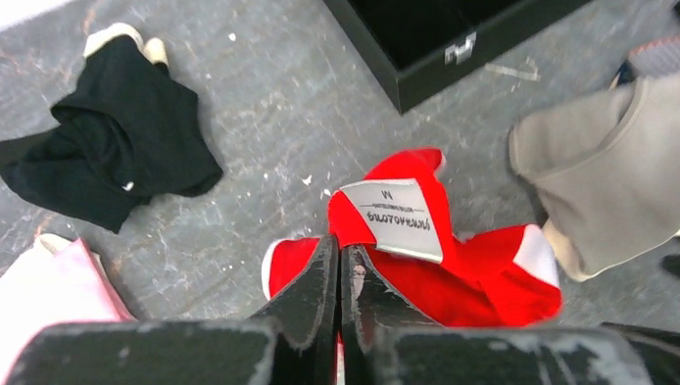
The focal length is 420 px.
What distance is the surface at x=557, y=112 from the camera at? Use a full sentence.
The estimated depth of the surface at x=557, y=112 from the camera is 37.5 cm.
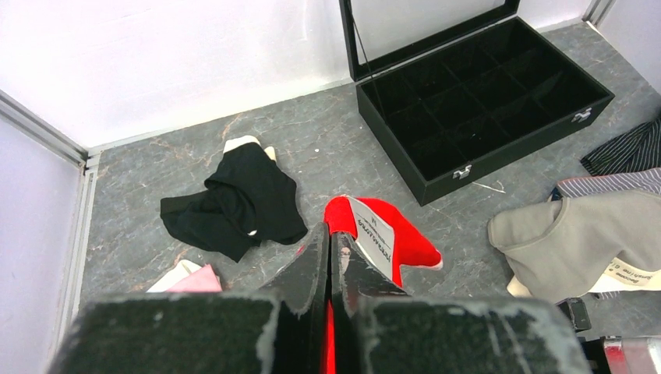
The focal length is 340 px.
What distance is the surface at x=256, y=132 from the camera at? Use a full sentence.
The estimated depth of the surface at x=256, y=132 from the camera is 69.6 cm.
